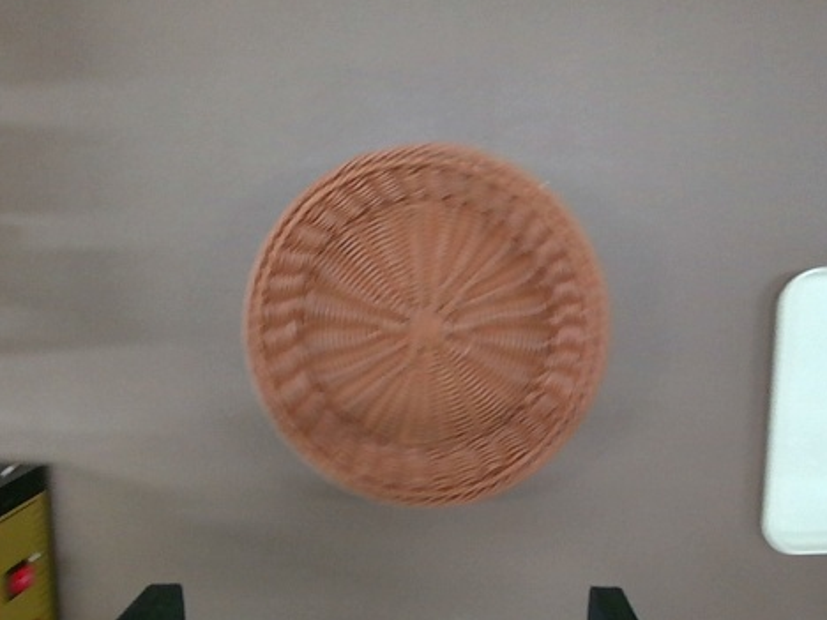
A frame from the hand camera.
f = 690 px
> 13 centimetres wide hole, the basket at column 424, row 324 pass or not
No.
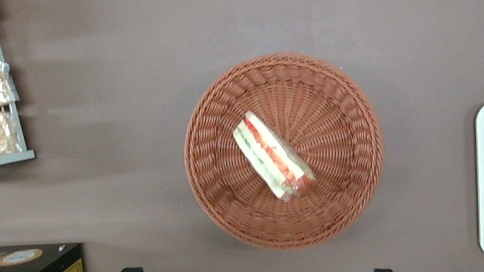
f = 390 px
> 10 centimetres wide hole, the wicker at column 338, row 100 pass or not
No.
